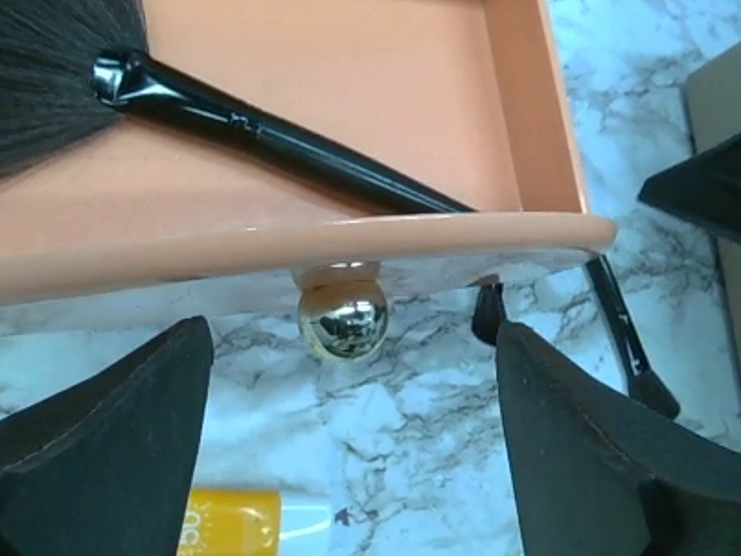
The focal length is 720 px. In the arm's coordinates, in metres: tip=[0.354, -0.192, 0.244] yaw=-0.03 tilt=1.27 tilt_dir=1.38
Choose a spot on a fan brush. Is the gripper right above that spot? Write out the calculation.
Fan brush: pixel (34, 61)
Where the gripper would land: (137, 434)
Gap right in the picture ≈ -0.069 m
Gap up in the picture ≈ 0.069 m
Picture right, in the arm's axes = (cos(yaw), sin(yaw)) = (cos(-0.03), sin(-0.03)) = (1.000, -0.030)
Picture up, in the arm's axes = (-sin(yaw), cos(yaw)) = (0.030, 1.000)
Move = gap right × picture right + gap up × picture up = -0.069 × (1.000, -0.030) + 0.069 × (0.030, 1.000) = (-0.067, 0.071) m
Goal = tip + move = (0.354, -0.192) + (-0.067, 0.071) = (0.287, -0.121) m
Length of the move = √((-0.067)² + 0.071²) = 0.098 m
Lined up (within 0.02 m)? 0.098 ≥ 0.02, so no
